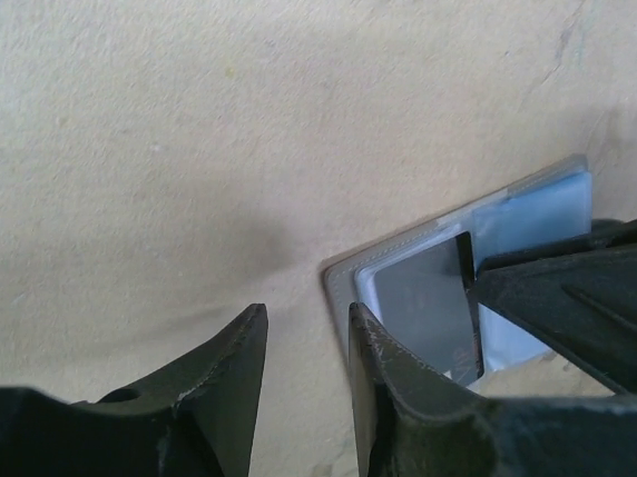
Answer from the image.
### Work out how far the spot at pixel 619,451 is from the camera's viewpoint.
1.2 inches

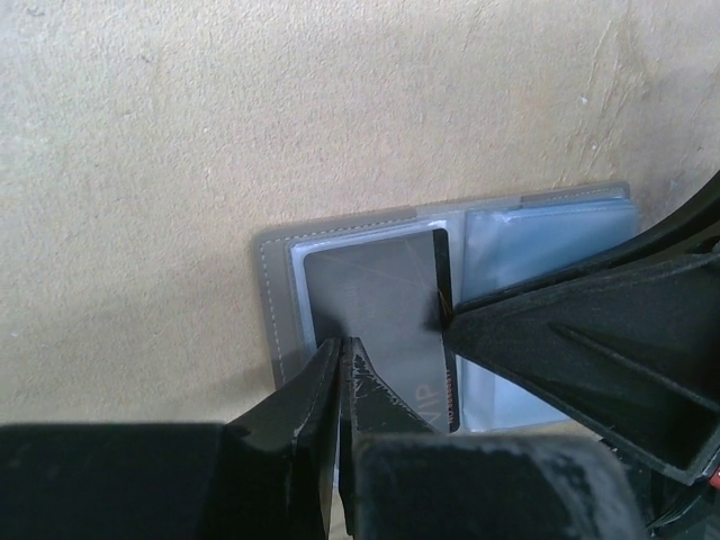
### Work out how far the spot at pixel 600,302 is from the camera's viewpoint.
5.3 inches

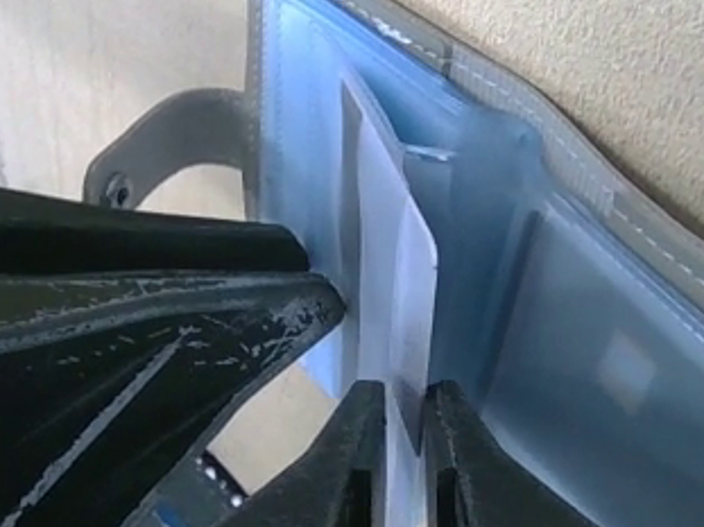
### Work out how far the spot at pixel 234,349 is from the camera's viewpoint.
6.8 inches

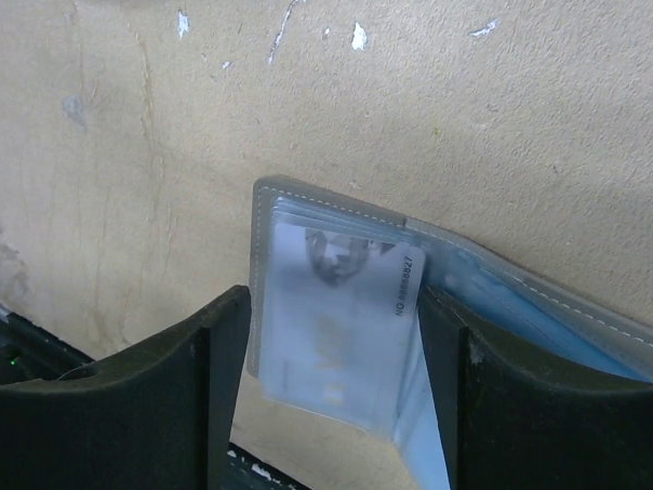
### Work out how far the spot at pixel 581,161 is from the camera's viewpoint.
4.4 inches

